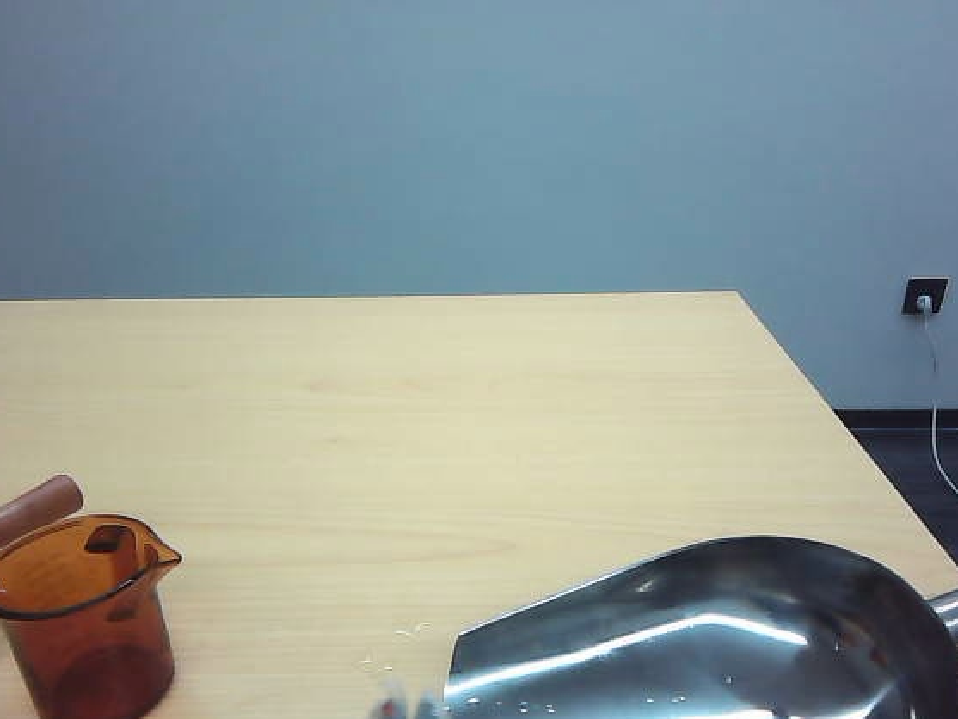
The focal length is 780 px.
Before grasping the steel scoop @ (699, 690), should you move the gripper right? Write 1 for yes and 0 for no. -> 1
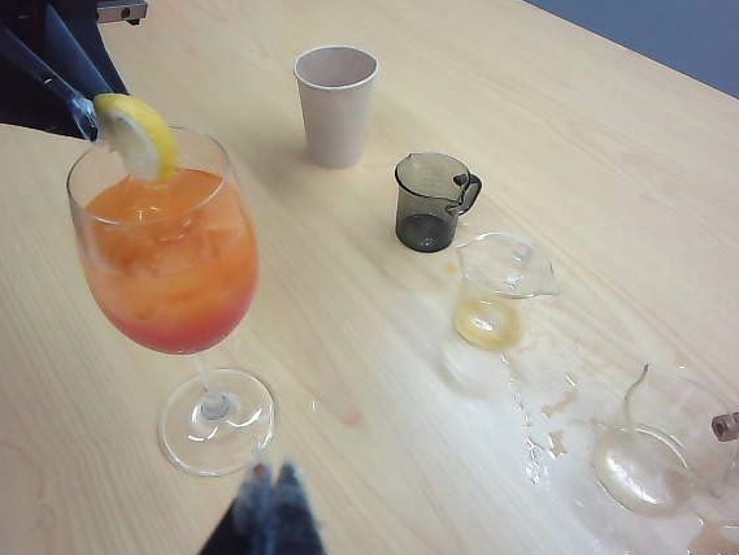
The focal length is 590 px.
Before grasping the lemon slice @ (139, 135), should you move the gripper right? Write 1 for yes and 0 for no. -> 0
